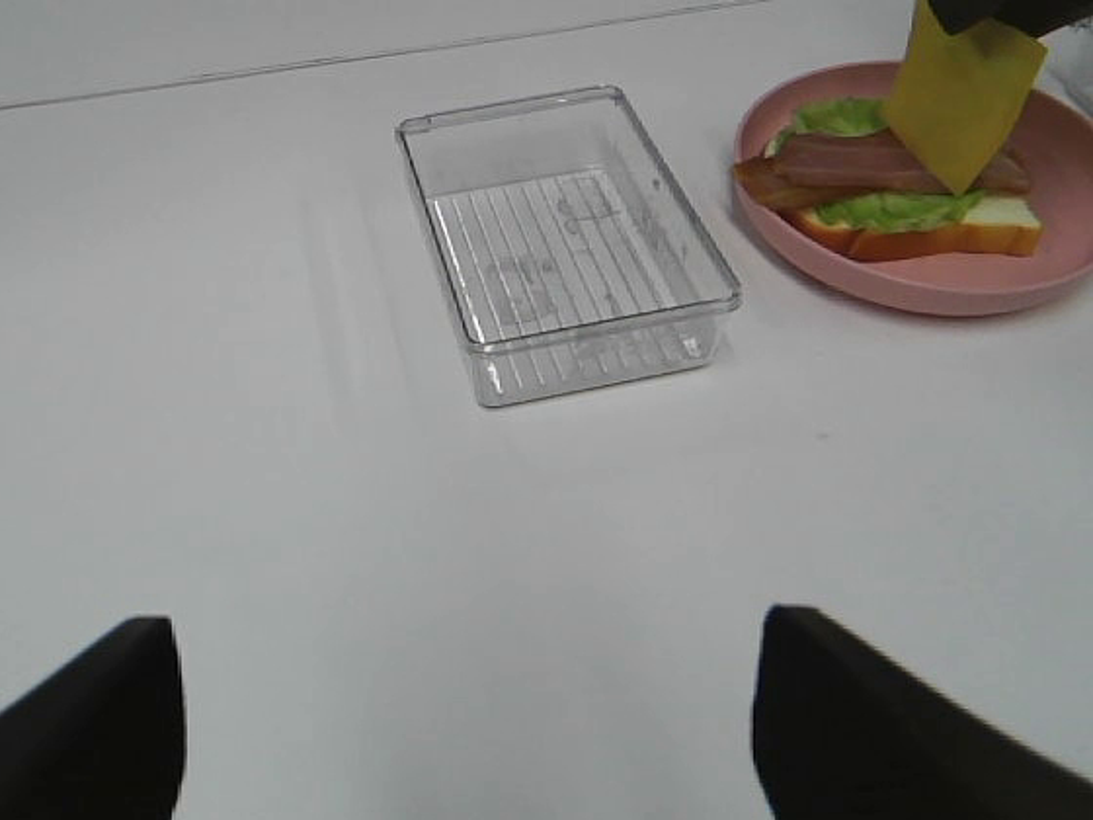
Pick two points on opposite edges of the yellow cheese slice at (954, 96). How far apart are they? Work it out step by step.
True size ≈ 6.5 cm
Endpoints: (899, 72), (1013, 123)
Apparent size = √((1013 - 899)² + (123 - 72)²) = 125 px
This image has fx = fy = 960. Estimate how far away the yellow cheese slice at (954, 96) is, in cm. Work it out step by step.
Depth = focal length × true size / apparent size = 960 × 6.5 / 125 = 49.9 cm
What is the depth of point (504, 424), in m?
0.465
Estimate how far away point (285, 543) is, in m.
0.424
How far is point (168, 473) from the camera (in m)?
0.451
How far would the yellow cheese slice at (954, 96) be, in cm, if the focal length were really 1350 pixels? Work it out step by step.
Depth = focal length × true size / apparent size = 1350 × 6.5 / 125 = 70.2 cm
